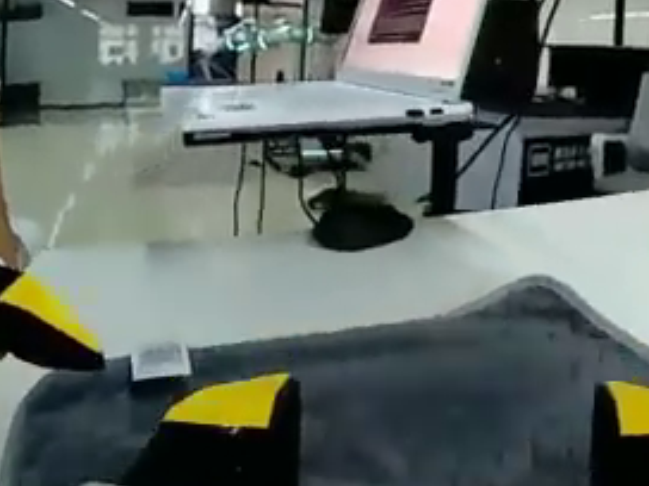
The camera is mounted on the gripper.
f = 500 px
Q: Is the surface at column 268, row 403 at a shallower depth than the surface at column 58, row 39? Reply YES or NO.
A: YES.
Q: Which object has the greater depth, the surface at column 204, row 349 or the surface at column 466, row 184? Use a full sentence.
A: In terms of distance to the camera, between the surface at column 204, row 349 and the surface at column 466, row 184 the larger belongs to the surface at column 466, row 184.
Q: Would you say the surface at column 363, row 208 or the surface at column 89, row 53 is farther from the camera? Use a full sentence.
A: From the camera's viewpoint, the farther of the surface at column 363, row 208 and the surface at column 89, row 53 is the surface at column 89, row 53.
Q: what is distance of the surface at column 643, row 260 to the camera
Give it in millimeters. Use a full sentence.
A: The surface at column 643, row 260 sits 428 millimeters from the camera.
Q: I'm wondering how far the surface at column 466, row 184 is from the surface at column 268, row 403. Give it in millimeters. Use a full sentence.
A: distance from the surface at column 268, row 403 to the surface at column 466, row 184 is roughly 2337 millimeters
